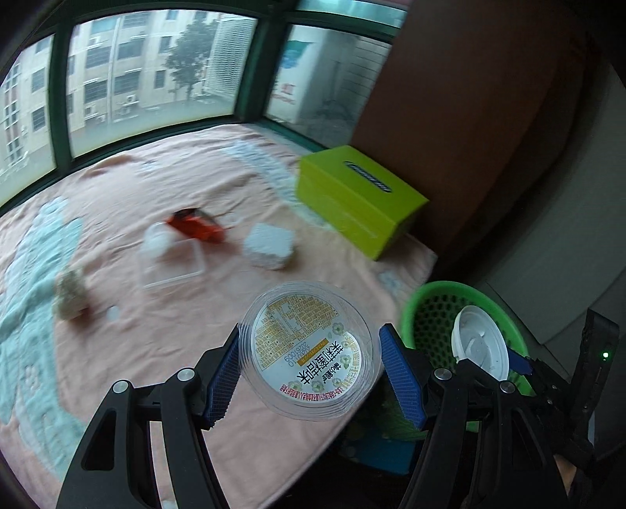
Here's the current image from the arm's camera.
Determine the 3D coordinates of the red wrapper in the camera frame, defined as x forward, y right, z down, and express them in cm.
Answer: (28.3, -15.0, -5.3)
